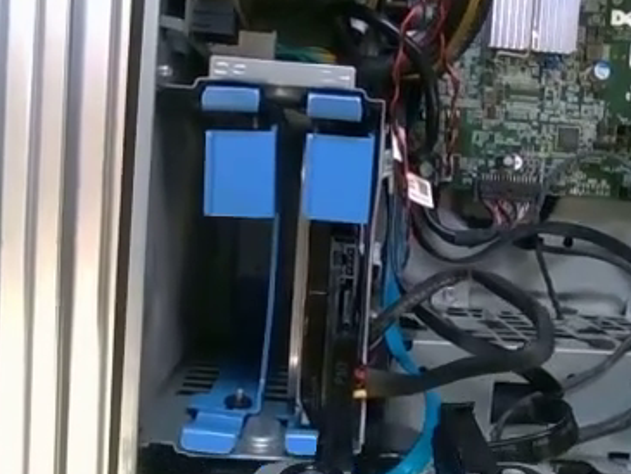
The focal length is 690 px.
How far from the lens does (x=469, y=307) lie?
35.4cm

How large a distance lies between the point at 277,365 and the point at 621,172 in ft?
0.687

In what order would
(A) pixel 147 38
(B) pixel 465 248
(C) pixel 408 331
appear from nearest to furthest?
(A) pixel 147 38, (C) pixel 408 331, (B) pixel 465 248

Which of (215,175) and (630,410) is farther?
(630,410)

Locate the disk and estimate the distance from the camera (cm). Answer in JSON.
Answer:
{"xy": [339, 307], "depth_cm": 21.0}

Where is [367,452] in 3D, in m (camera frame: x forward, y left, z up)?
(0.224, -0.017, -0.070)

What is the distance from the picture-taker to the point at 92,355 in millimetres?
363

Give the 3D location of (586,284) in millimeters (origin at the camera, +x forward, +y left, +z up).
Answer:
(359, -145, -25)

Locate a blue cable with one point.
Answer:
(427, 421)

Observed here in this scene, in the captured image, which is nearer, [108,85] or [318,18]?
[318,18]

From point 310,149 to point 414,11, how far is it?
5.26 inches

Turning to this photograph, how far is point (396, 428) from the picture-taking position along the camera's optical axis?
0.252 meters

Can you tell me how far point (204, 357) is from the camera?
1.001 ft

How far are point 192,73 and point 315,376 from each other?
103mm

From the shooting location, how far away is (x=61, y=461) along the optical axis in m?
0.366

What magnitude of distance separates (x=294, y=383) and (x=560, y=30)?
22.7 cm

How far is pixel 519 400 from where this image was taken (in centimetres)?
26.7

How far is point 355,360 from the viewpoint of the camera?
21.0cm

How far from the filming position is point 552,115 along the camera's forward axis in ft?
1.118
